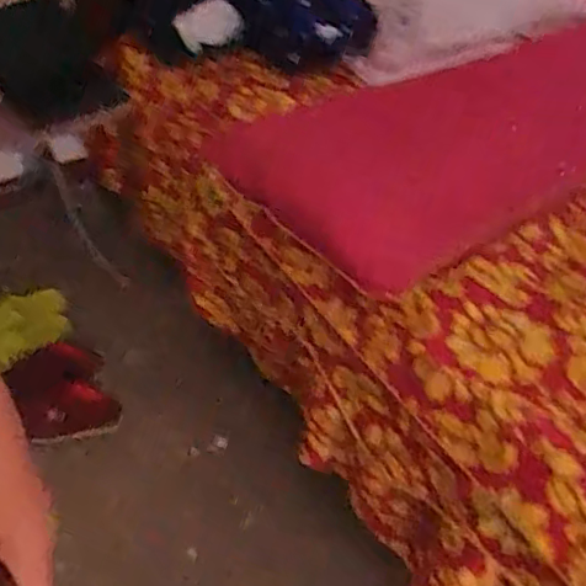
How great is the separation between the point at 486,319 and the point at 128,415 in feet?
2.61

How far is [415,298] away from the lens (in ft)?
3.36

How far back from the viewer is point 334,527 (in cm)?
132.8

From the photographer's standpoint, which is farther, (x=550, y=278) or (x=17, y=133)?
(x=17, y=133)

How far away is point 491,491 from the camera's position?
89.6 cm

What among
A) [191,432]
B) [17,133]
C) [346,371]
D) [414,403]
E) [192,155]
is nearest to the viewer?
[414,403]

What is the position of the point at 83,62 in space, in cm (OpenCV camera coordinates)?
(-45.5, -50.1, 145.7)

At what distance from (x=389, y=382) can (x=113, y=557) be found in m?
0.67

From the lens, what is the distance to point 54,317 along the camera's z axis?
5.089ft

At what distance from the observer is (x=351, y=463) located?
3.812ft

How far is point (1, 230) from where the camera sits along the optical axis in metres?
1.69

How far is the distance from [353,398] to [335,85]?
675 millimetres

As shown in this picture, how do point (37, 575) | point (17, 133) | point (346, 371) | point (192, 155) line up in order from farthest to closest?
1. point (17, 133)
2. point (192, 155)
3. point (346, 371)
4. point (37, 575)

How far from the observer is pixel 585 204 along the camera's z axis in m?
1.30

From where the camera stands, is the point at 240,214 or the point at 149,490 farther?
the point at 149,490

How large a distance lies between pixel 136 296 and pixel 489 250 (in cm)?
83.7

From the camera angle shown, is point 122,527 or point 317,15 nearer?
point 122,527

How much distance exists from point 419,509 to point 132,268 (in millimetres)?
874

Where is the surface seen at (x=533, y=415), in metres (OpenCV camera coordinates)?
(0.303, 0.155, 0.913)

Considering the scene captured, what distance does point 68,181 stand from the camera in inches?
64.00

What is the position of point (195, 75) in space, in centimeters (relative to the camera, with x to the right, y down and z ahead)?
(-19.8, -43.9, 137.5)

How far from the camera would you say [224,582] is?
1.28 m

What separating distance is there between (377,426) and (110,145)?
86.8 cm
